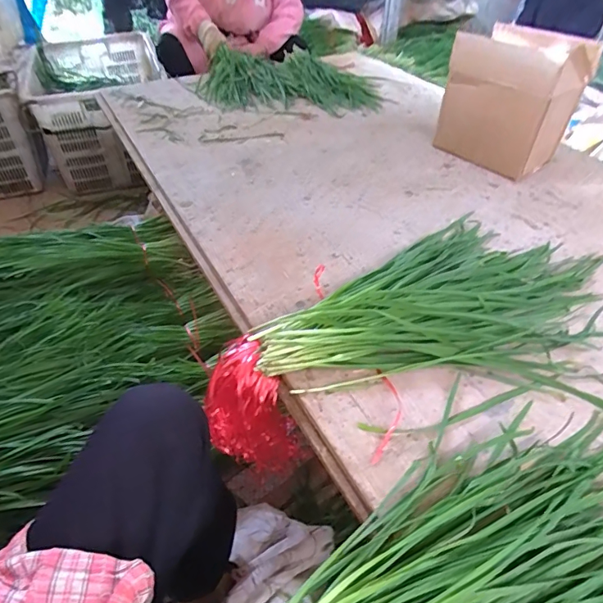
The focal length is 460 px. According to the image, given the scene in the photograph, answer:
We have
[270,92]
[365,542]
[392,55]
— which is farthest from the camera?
[392,55]

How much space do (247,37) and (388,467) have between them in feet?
5.695

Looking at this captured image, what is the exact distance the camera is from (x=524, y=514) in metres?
0.438

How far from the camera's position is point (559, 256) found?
0.804 metres

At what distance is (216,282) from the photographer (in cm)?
75.0

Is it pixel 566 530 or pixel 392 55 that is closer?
pixel 566 530

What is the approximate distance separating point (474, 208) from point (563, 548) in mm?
659

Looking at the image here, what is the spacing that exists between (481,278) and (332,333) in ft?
0.893

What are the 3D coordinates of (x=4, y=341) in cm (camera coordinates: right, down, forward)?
(-52.6, 7.1, 77.3)

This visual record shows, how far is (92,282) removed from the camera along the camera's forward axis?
3.185ft

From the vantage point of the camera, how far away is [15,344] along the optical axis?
0.763 meters

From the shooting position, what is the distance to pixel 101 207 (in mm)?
1652

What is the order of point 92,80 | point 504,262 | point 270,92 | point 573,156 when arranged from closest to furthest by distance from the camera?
point 504,262, point 573,156, point 270,92, point 92,80

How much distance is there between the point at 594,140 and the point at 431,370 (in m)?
1.405

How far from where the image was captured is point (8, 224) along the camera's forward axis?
157.7cm

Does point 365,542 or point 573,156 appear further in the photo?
point 573,156

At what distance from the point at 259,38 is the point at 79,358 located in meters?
1.442

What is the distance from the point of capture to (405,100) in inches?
55.28

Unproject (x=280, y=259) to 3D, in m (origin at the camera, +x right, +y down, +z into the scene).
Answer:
(-0.037, -0.067, 0.770)

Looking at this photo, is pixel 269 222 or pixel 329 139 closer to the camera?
pixel 269 222

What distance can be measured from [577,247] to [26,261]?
1012mm

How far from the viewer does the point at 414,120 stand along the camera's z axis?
4.247 feet

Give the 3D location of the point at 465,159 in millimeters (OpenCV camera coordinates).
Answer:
(358, -307, 1080)
